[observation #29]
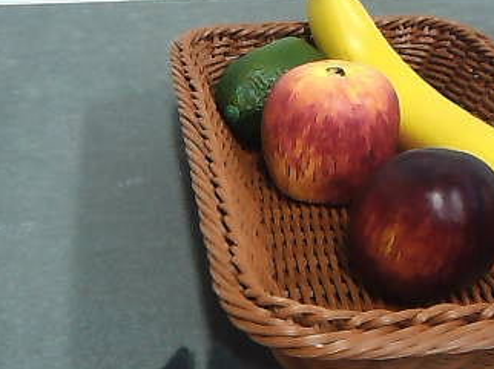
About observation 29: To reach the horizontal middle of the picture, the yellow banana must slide left.
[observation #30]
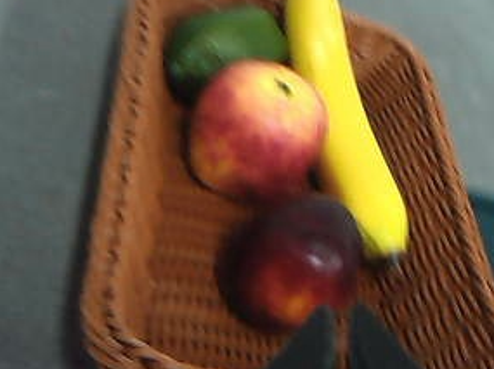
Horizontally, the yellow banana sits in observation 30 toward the right.
